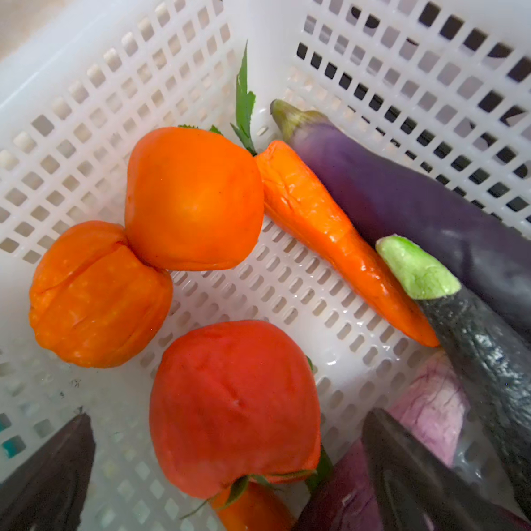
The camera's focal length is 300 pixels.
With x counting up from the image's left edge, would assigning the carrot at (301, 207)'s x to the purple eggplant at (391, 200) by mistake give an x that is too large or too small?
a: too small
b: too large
a
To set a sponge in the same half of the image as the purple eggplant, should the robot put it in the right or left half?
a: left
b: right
b
